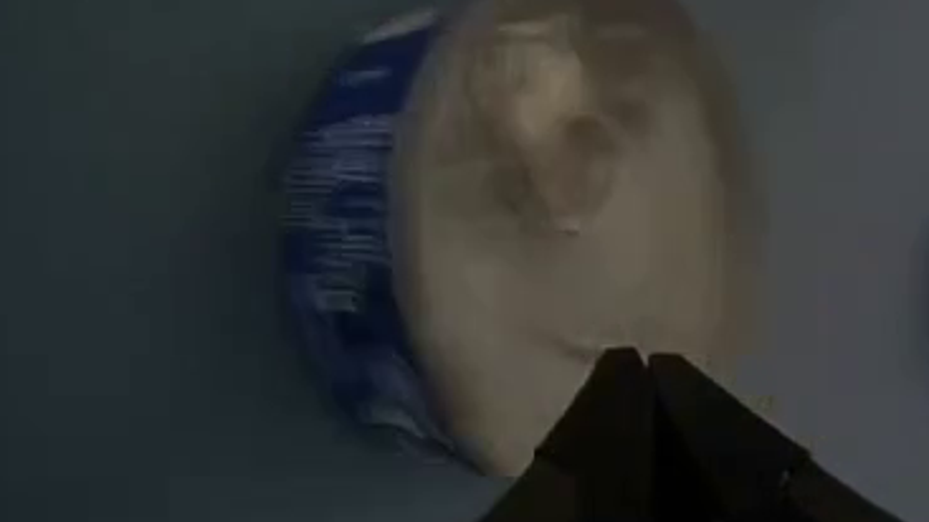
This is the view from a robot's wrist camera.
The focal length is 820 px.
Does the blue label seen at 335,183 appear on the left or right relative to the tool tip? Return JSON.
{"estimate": "left"}
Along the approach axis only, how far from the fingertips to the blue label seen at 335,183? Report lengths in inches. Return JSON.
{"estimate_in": 0.7}
